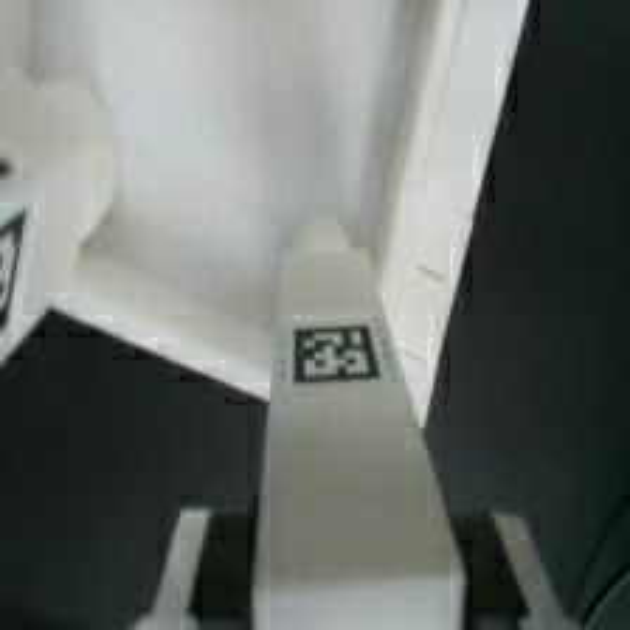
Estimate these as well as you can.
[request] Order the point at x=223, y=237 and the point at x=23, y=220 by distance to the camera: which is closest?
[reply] Closer: the point at x=23, y=220
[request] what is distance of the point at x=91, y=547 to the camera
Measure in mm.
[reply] It's roughly 212 millimetres from the lens.
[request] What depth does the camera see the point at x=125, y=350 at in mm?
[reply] The camera is 195 millimetres from the point at x=125, y=350.
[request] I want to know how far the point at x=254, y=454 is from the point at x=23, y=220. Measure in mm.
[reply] About 115 millimetres apart.
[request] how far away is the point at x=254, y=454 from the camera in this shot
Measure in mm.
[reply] Somewhere near 207 millimetres.
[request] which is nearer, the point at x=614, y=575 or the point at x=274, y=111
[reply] The point at x=274, y=111 sits closer.
